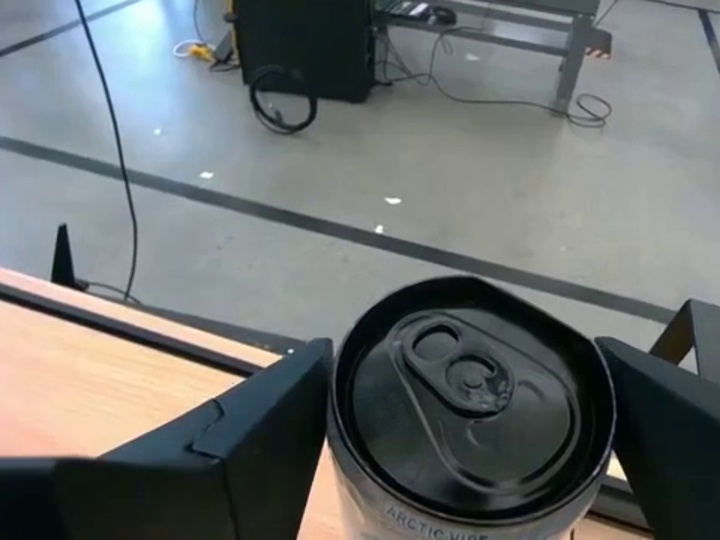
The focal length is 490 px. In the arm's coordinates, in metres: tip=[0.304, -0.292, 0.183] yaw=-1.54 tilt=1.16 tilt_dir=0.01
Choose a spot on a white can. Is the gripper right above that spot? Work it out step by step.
White can: at (470, 374)
Going straight down, the gripper lands at: (470, 354)
Error right in the image ≈ -0.001 m
Error up in the image ≈ -0.011 m
Image right, in the arm's axes = (cos(yaw), sin(yaw)) = (cos(-1.54), sin(-1.54)) = (0.031, -1.000)
Image up, in the arm's axes = (-sin(yaw), cos(yaw)) = (1.000, 0.031)
Move = error right * image right + error up * image up = -0.001 * (0.031, -1.000) + (-0.011) * (1.000, 0.031) = (-0.011, 0.001) m
Goal = tip + move = (0.304, -0.292) + (-0.011, 0.001) = (0.293, -0.291) m
Length of the move = sqrt((-0.011)^2 + 0.001^2) = 0.011 m
Lined up (within 0.02 m)? 0.011 < 0.02, so yes
